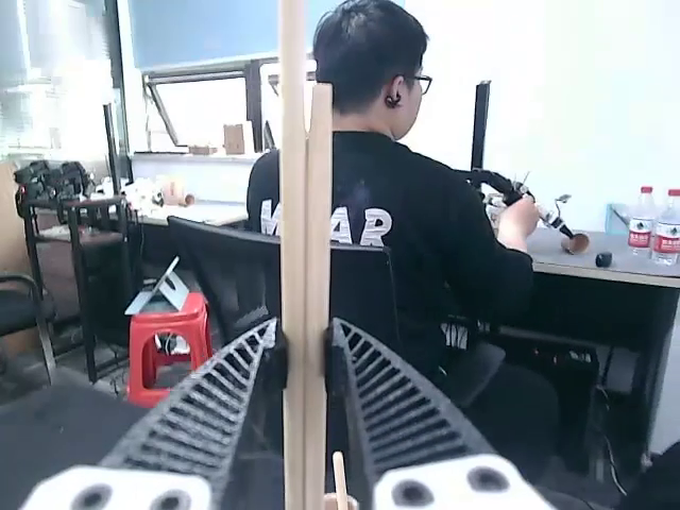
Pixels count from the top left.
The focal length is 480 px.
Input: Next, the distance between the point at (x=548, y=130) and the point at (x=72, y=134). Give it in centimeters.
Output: 227 cm
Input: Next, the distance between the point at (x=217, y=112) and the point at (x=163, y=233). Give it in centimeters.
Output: 76 cm
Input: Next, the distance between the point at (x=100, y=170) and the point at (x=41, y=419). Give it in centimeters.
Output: 229 cm
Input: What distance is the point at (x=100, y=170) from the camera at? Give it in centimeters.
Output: 262 cm
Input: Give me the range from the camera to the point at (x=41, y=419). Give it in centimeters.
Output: 61 cm
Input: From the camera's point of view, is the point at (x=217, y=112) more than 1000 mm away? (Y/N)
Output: Y
